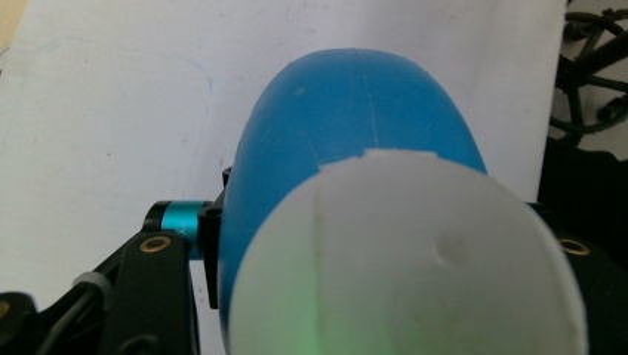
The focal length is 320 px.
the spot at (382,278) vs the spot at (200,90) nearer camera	spot at (382,278)
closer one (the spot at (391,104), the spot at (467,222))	spot at (467,222)
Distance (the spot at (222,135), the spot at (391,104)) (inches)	9
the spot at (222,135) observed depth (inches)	11
